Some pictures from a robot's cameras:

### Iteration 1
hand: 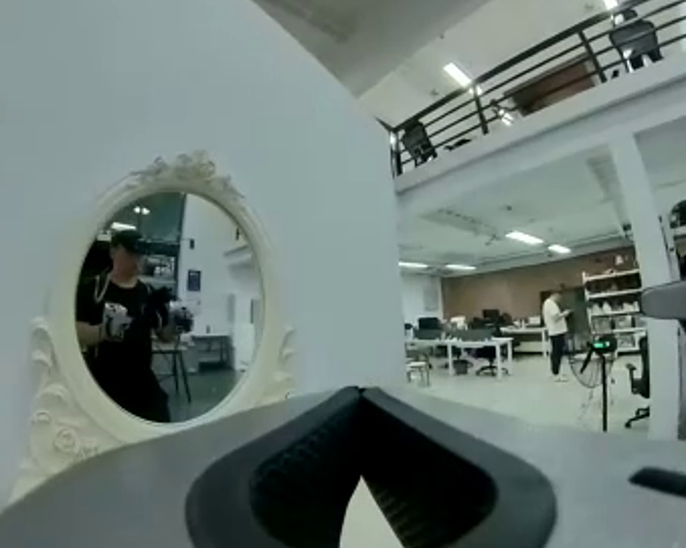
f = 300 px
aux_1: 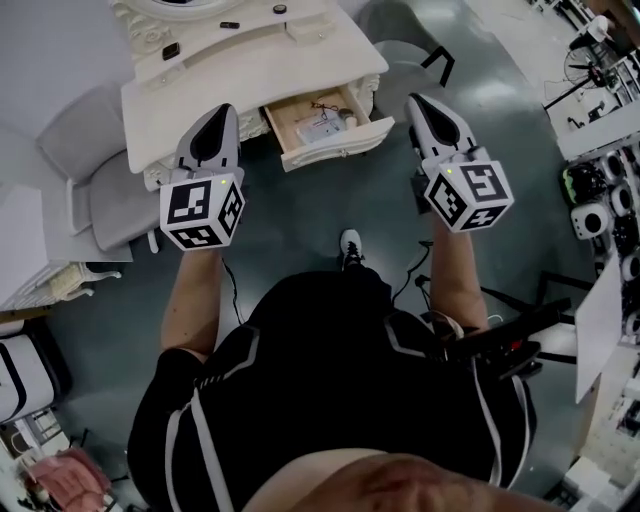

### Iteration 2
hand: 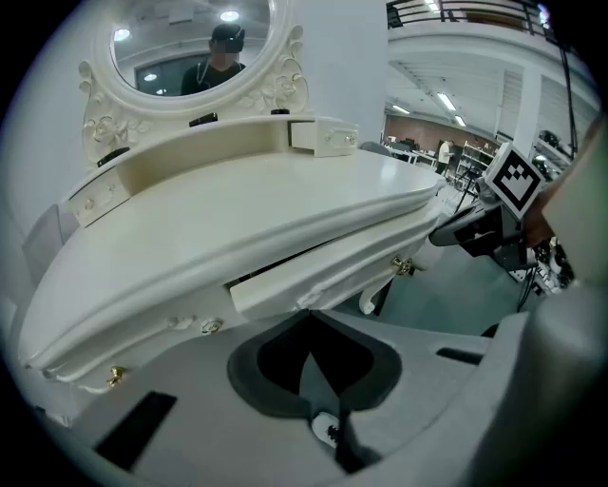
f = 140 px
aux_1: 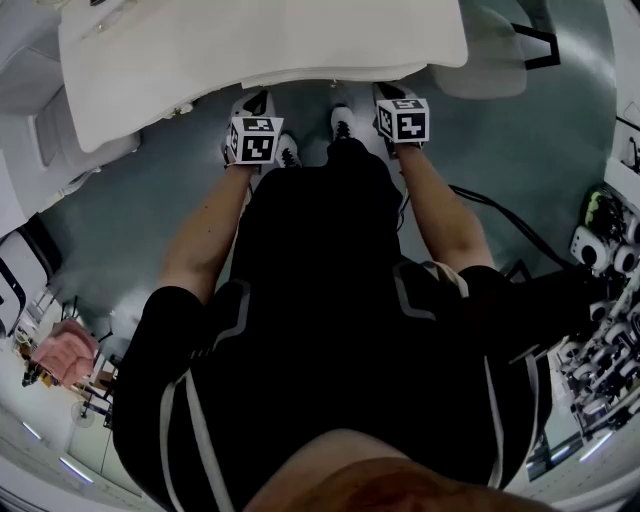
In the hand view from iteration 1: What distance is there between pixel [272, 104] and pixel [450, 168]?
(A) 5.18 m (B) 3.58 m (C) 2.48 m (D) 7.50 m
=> (C)
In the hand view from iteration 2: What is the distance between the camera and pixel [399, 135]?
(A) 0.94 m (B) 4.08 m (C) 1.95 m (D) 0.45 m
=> (B)
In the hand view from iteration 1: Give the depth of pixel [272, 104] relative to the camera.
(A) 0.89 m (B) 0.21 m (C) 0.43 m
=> (A)
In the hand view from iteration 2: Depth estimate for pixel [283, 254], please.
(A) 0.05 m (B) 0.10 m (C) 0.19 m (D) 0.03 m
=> (B)
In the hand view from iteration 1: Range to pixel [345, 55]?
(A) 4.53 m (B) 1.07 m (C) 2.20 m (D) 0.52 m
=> (A)
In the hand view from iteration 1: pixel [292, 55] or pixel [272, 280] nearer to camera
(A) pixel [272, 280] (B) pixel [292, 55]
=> (A)
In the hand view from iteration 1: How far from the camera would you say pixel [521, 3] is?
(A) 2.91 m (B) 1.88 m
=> (A)
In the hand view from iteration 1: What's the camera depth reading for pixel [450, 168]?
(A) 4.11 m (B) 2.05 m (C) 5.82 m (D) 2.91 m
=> (D)
